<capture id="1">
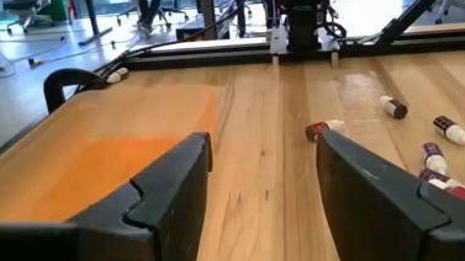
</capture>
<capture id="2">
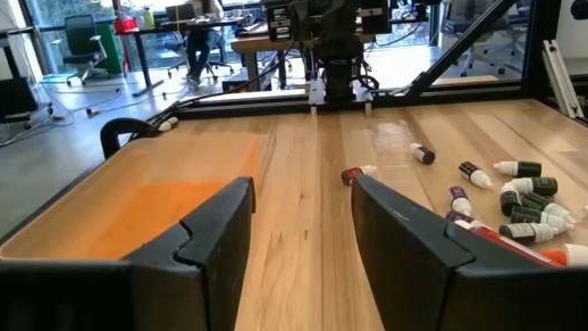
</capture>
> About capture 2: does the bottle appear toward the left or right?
Right
